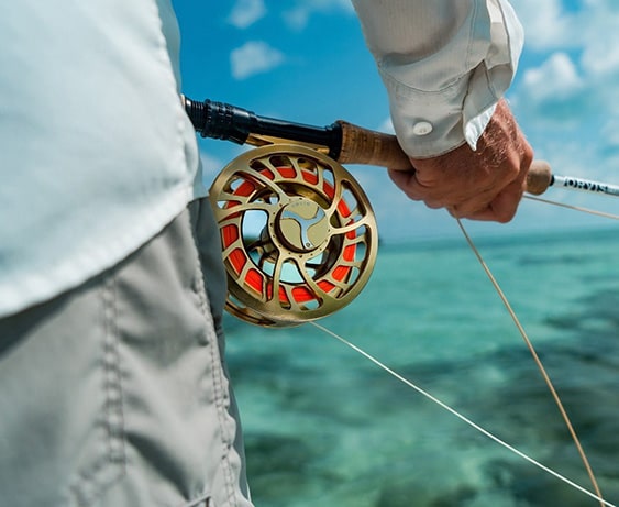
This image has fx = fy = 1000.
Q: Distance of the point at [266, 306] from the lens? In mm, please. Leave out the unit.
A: 584
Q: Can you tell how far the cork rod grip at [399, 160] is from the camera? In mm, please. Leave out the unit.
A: 666
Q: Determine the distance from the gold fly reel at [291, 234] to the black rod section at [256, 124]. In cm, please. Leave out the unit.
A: 7.4
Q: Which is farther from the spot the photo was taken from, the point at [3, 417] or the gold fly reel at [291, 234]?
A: gold fly reel at [291, 234]
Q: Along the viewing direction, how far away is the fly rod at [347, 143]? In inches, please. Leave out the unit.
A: 26.0
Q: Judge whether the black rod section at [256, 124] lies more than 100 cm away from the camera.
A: No
